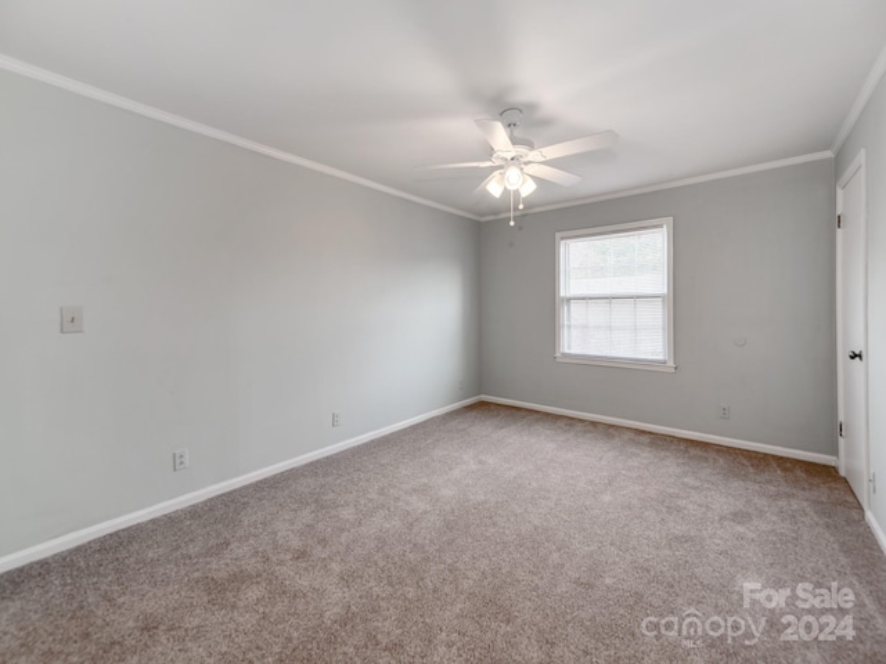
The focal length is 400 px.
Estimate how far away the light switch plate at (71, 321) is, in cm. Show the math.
Endpoints: (71, 306), (71, 333)
Actual size ≈ 15.0 cm
Size in pixels = 333 - 306 = 27 px
Distance from the camera = focal length * actual size / size in pixels = 400 * 15.0 / 27 = 222.2 cm
